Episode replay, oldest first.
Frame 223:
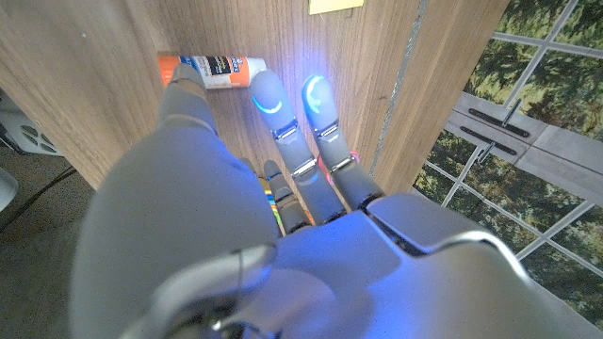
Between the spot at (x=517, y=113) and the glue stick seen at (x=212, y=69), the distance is 24 inches.
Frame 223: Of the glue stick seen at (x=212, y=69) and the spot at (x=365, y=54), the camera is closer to the glue stick seen at (x=212, y=69).
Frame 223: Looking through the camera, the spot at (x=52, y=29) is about 6 inches away.
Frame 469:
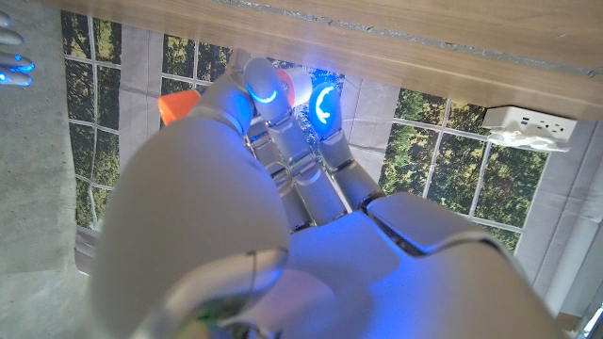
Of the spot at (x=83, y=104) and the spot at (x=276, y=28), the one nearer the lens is the spot at (x=276, y=28).
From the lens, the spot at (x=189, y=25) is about 20 inches away.
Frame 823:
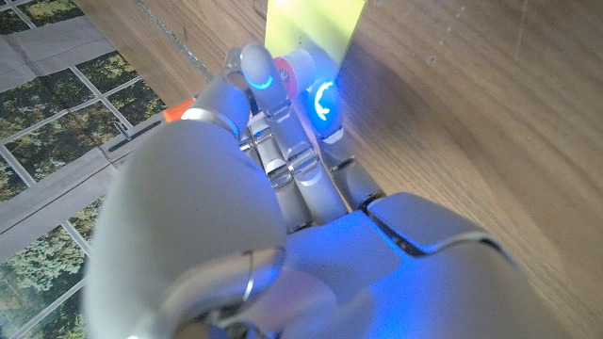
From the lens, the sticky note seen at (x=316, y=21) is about 6 inches away.
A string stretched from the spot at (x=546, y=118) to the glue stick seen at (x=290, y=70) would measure 5 inches.
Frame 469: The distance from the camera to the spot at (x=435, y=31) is 11 inches.
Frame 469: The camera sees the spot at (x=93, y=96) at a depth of 29 inches.
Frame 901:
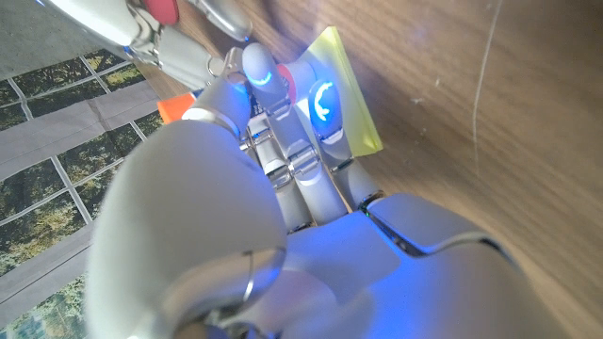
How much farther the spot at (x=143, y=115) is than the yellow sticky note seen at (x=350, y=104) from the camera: 21 inches.
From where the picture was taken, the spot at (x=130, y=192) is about 2 inches away.
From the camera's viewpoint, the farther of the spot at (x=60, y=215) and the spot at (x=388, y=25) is the spot at (x=60, y=215).
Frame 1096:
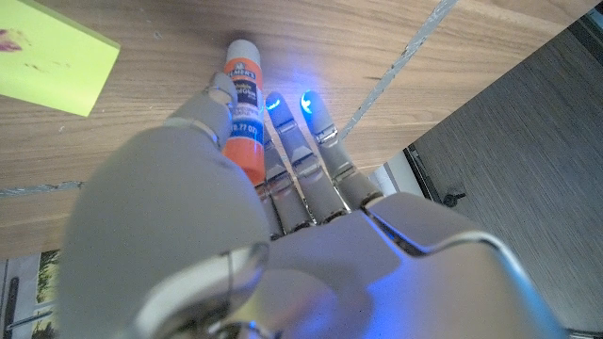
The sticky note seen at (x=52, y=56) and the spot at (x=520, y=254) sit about 67 inches from each other.
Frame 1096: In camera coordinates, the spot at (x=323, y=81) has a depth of 9 inches.
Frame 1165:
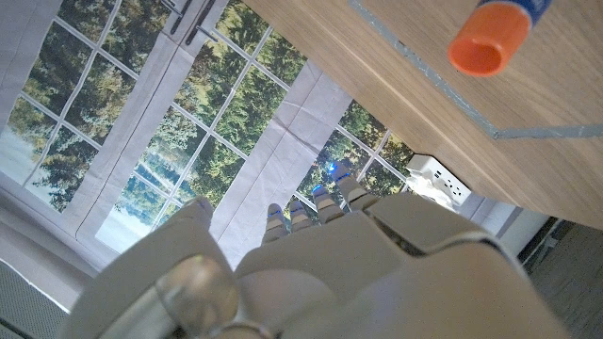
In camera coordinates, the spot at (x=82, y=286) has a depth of 22 inches.
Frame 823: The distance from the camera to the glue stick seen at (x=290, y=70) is 6 inches.
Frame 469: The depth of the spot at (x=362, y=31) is 13 inches.
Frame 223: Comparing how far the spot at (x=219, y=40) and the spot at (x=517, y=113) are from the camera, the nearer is the spot at (x=219, y=40).
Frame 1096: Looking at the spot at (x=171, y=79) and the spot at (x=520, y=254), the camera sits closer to the spot at (x=171, y=79).
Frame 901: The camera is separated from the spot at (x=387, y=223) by 3 inches.
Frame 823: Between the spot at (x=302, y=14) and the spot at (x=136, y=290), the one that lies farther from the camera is the spot at (x=302, y=14).
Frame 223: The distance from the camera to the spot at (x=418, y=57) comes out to 15 inches.
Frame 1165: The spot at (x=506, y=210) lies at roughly 21 inches from the camera.
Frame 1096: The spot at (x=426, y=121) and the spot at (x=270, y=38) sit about 13 inches from each other.
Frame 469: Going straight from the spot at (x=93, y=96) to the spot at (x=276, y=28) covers 29 inches.
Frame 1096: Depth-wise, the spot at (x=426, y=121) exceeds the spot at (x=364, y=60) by 7 inches.
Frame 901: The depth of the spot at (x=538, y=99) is 3 inches.
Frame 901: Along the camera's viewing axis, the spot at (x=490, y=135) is 4 inches out.
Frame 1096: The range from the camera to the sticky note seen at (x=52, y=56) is 5 inches.
